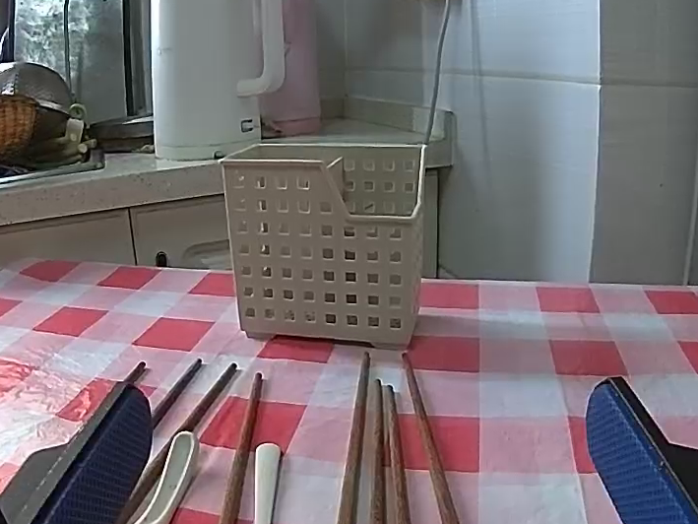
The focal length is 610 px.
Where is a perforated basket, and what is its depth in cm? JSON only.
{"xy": [326, 248], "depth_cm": 45.1}
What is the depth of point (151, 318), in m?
0.521
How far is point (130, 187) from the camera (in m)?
0.695
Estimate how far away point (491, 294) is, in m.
0.570
